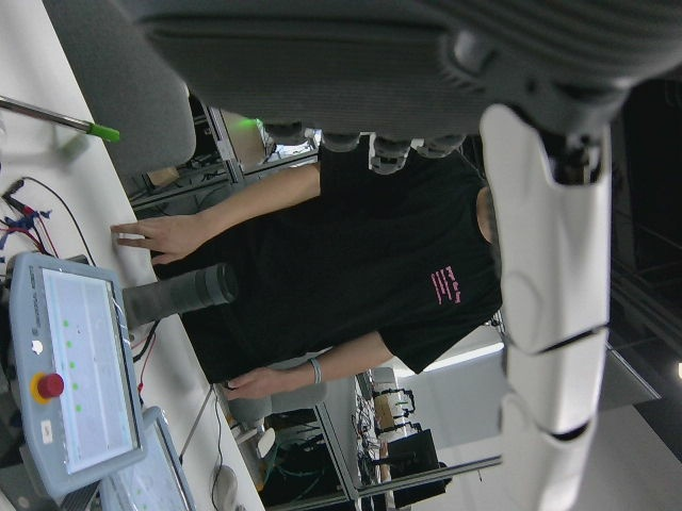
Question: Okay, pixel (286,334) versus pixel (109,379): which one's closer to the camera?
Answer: Pixel (109,379).

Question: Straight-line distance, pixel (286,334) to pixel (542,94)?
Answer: Around 1206 mm.

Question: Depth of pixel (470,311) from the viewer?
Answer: Around 1323 mm.

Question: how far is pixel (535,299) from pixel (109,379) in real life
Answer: Around 726 mm.

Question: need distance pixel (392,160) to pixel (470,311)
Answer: Around 1145 mm.

